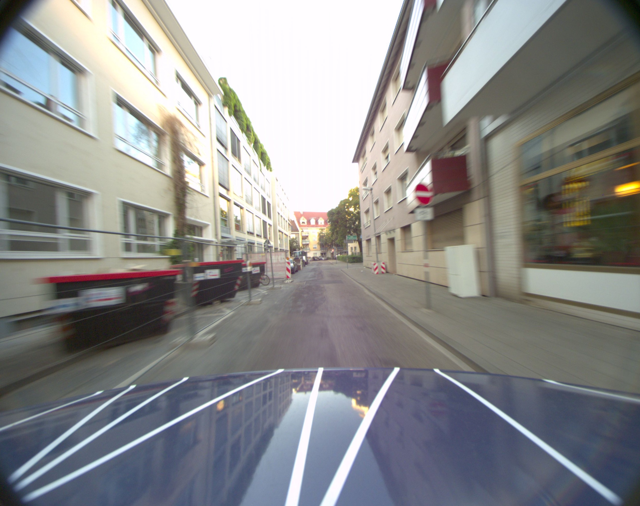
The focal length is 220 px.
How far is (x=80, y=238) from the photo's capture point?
23.6ft

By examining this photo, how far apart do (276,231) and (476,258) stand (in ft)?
113

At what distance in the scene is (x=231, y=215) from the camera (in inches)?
719

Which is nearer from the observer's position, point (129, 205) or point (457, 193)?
point (457, 193)

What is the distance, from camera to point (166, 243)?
10735mm

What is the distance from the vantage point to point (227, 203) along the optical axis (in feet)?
59.8

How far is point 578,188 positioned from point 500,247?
91.9 inches

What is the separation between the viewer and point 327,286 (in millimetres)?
11842

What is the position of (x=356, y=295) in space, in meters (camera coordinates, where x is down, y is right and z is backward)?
(1.63, 1.46, -9.30)

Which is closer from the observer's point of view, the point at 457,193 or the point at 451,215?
the point at 457,193

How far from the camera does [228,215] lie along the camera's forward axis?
18.2 metres

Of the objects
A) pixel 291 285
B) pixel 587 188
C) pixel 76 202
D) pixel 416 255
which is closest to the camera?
pixel 587 188

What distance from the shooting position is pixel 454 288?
21.7 feet

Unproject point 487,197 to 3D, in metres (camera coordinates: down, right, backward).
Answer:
(-1.53, 4.38, -5.94)

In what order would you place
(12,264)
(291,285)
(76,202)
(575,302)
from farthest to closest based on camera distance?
(291,285), (76,202), (12,264), (575,302)

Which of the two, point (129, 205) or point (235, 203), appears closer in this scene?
point (129, 205)

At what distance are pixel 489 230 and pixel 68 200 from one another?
12850 mm

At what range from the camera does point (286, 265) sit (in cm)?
1376

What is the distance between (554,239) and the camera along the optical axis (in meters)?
4.66

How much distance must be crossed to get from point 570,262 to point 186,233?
14065mm

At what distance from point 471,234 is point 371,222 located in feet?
42.1

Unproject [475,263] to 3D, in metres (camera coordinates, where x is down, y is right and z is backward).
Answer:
(0.21, 4.29, -6.27)

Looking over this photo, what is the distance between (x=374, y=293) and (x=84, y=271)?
383 inches
